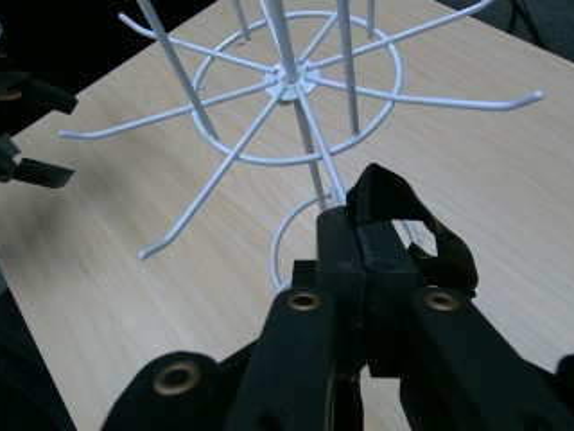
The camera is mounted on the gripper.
shallower of pixel (185, 273) and pixel (300, 78) = Pixel (300, 78)
pixel (24, 369) range from camera = 0.384 metres
depth separation pixel (361, 378) to pixel (88, 383) = 0.046 metres
pixel (302, 81) vs pixel (239, 47) closest = Pixel (302, 81)
pixel (300, 78) / pixel (239, 47) distance = 0.379 metres
direct distance pixel (24, 369)–pixel (302, 81) = 0.385 metres
